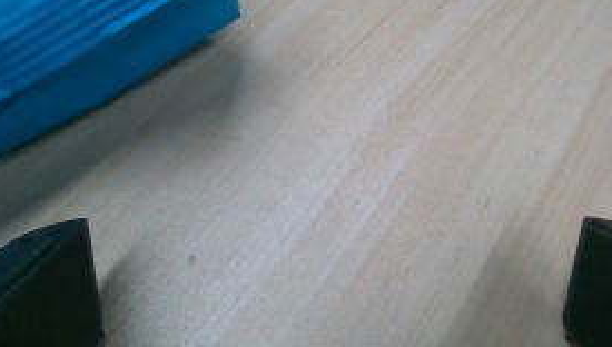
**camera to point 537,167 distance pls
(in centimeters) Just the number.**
11.7

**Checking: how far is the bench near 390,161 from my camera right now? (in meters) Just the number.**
0.116

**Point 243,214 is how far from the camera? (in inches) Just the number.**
4.2

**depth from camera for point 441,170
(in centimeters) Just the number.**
11.6

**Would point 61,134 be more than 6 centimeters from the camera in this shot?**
yes

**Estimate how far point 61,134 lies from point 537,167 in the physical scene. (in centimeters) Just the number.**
11.5

